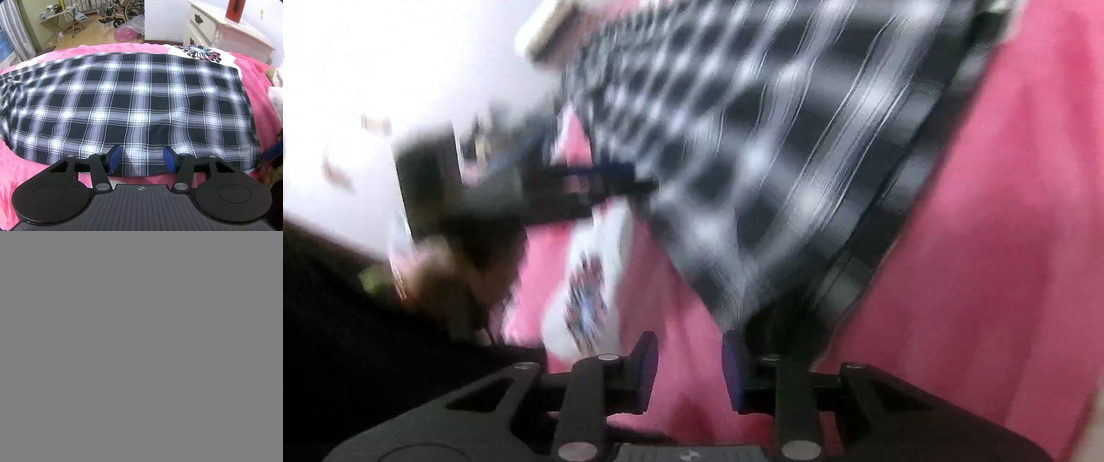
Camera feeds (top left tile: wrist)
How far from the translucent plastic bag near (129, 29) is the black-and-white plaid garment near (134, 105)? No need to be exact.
Roughly 50 inches.

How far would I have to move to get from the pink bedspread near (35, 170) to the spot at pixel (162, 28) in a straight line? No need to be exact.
roughly 50 inches

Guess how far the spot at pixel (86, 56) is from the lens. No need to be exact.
Estimated at 11 inches.

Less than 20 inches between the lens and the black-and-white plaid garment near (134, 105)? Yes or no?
Yes

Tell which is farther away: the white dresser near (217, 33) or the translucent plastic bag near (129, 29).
The translucent plastic bag is the farther one.

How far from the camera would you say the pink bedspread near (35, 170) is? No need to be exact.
About 6 inches from the camera.

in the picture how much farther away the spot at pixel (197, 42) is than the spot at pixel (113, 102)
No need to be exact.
About 18 inches further away.

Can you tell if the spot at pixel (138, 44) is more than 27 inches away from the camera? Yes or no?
No

